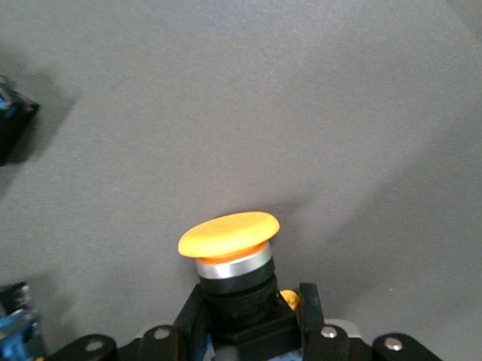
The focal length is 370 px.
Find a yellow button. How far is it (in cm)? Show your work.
Location: (234, 233)
Opposite edges: (178, 244), (279, 227)
Size in pixels = √((279 − 178)² + (244 − 227)²) = 102 px
Real size ≈ 3.9 cm
Depth = focal length × real size ÷ size in pixels = 370 × 3.9 ÷ 102 = 14.1 cm
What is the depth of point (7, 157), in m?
0.15
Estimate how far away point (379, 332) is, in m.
0.17
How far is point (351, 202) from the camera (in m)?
0.16
